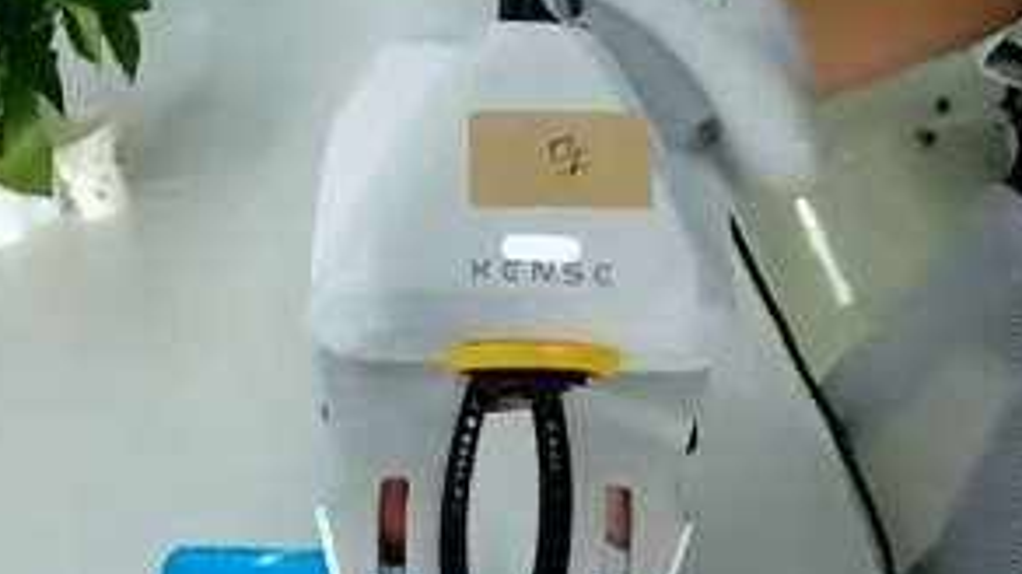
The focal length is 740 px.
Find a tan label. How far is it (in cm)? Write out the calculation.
Pixel: (530, 159)
Edge pixels: (467, 161), (649, 161)
Apparent size = 649 - 467 = 182 px
Actual size ≈ 2.6 cm
Depth = focal length · actual size / apparent size = 740 · 2.6 / 182 = 10.6 cm
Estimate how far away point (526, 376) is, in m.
0.116
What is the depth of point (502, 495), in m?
0.366
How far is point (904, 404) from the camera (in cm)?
36.2
